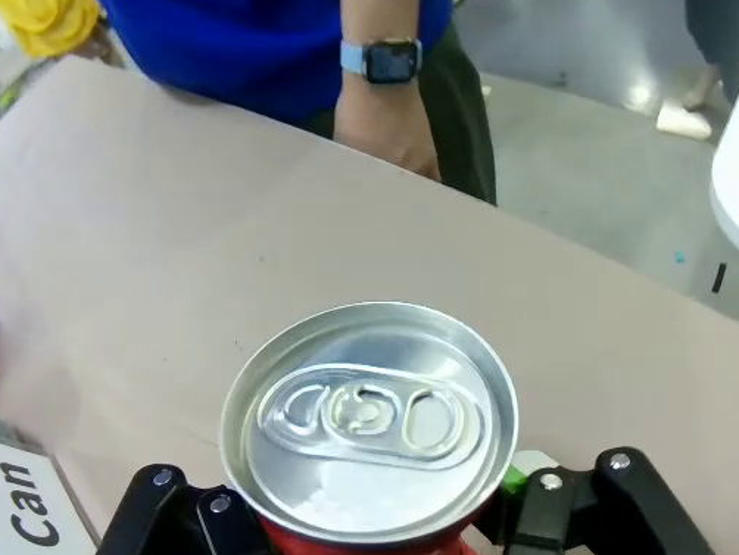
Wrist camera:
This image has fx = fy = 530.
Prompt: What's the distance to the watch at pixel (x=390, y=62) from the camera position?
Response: About 342 mm.

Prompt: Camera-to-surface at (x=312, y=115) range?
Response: Estimated at 477 mm.

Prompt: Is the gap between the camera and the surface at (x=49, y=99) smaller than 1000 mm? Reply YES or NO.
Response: YES

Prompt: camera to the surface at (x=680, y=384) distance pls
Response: It's roughly 195 mm from the lens.

